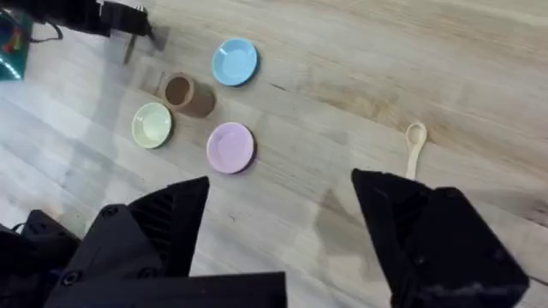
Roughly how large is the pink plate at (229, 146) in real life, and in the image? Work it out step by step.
Real size ≈ 7.9 cm
Edges: (231, 122), (231, 174)
Apparent size = 174 - 122 = 52 px
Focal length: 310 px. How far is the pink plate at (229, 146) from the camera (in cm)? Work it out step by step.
Distance from the camera = focal length * real size / apparent size = 310 * 7.9 / 52 = 47.1 cm
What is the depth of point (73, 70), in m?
0.623
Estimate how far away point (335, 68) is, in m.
0.454
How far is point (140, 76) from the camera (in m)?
0.566
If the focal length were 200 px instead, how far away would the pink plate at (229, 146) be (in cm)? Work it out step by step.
Distance from the camera = focal length * real size / apparent size = 200 * 7.9 / 52 = 30.4 cm
